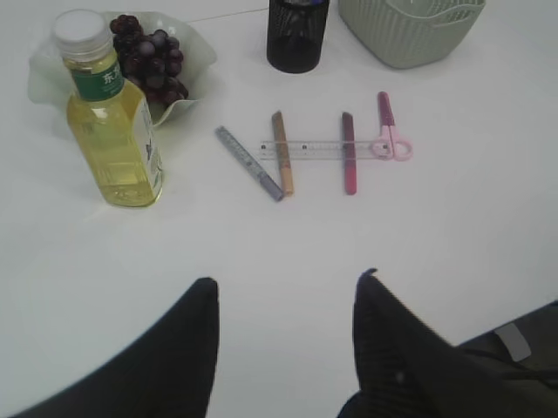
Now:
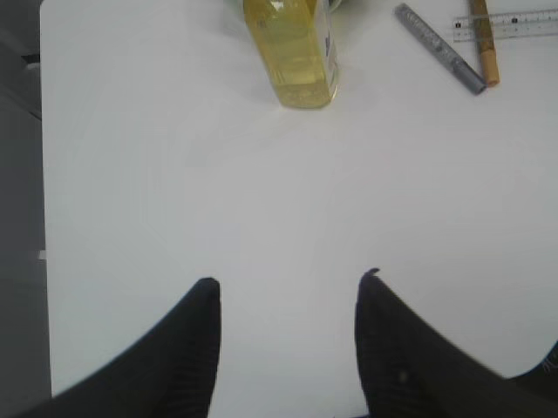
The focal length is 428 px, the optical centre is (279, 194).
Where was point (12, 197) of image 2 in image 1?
out of view
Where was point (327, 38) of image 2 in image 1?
[148, 145]
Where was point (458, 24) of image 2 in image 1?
[263, 146]
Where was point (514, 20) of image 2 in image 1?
[304, 147]
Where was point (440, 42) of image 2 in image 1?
[250, 158]
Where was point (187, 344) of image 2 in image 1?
on the gripper
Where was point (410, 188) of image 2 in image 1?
[223, 279]
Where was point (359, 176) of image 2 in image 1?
[178, 269]
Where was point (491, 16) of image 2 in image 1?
[288, 142]
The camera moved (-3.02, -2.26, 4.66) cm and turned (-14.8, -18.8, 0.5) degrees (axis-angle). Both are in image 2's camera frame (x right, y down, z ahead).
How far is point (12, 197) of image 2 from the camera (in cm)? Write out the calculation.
In image 1: out of view, so can't triangulate
Depth ≈ 100.5 cm
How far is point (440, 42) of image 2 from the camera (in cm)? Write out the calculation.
In image 1: (250, 158)
Lens distortion: small
Without the rotation = (250, 158) rotated by (14.8, 18.8, -0.5) degrees = (396, 37)
Shift in x = 396 - 440 = -44 px
Pixels from centre = 396 - 279 = 117 px
Depth = (focal length · move right - pixels from centre · move ahead) / shift = (428 · (-3.02) - 117 · 4.66) / (-44) = (-1292.56 - 545.22) / (-44) = -1837.78 / (-44) = 41.8 cm
